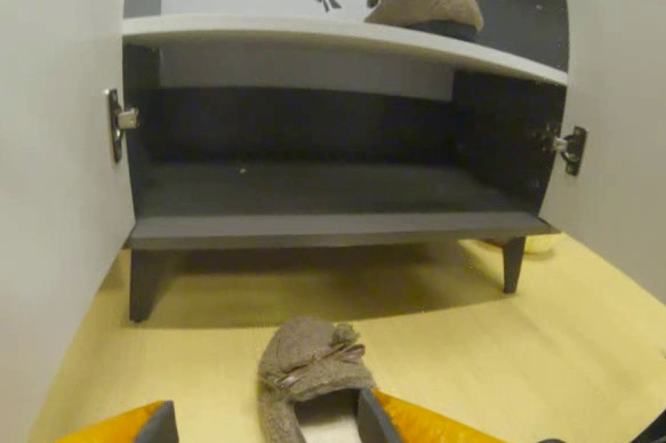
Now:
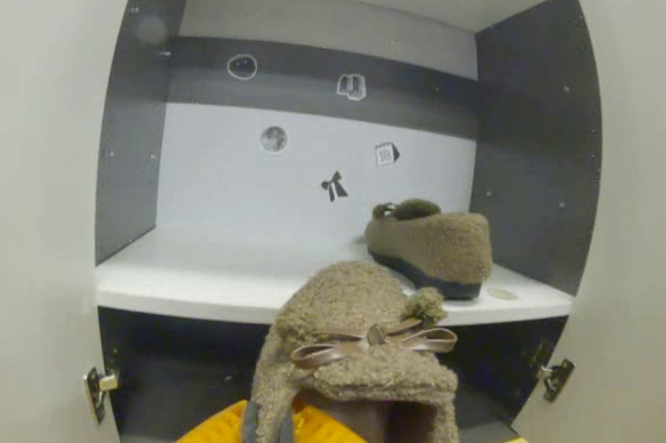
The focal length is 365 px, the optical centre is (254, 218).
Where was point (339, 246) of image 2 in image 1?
hidden
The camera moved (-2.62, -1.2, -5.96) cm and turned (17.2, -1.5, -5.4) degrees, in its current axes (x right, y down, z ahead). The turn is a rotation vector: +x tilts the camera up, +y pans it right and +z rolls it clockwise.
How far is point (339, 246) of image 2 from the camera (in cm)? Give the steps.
Same point in image 1: hidden, so can't triangulate
Depth by eye ≈ 57.0 cm
